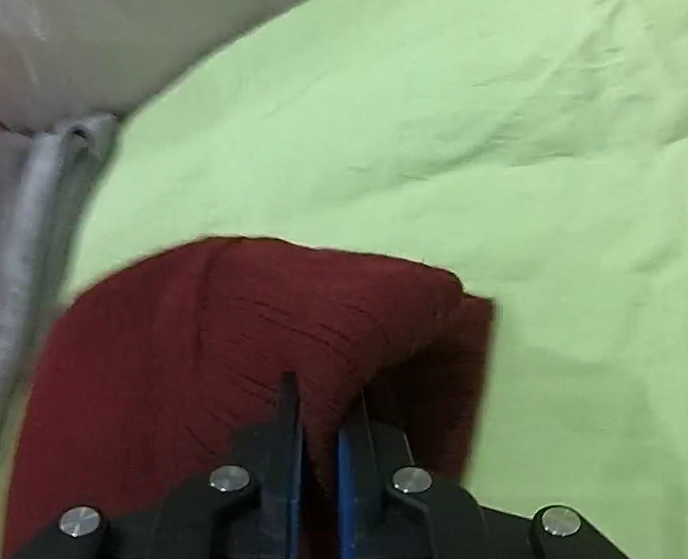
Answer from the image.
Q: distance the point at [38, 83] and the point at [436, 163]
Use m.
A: Straight line: 0.525 metres.
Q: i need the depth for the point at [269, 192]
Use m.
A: Close to 0.314 metres.
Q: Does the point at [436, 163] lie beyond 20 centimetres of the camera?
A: Yes
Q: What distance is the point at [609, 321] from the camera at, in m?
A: Depth: 0.167 metres.
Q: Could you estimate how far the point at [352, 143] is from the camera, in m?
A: 0.286 metres.
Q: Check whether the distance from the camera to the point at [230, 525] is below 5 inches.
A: Yes
